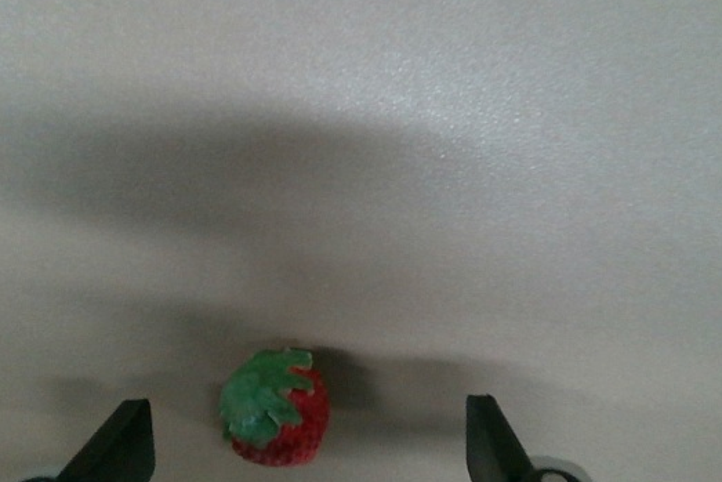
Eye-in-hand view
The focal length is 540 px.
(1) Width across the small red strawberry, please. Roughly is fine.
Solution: 3 centimeters
